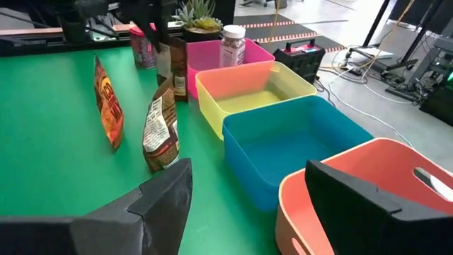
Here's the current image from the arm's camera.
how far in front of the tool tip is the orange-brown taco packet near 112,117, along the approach 19.7 centimetres
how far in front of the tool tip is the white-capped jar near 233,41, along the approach 39.7 centimetres
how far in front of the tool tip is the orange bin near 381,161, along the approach 17.3 centimetres
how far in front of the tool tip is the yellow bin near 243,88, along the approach 37.1 centimetres
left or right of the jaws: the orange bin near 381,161 right
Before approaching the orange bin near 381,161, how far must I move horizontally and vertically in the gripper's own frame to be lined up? right by 19.0 centimetres and down by 9.2 centimetres
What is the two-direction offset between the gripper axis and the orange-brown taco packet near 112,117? left by 16.9 centimetres and down by 3.8 centimetres
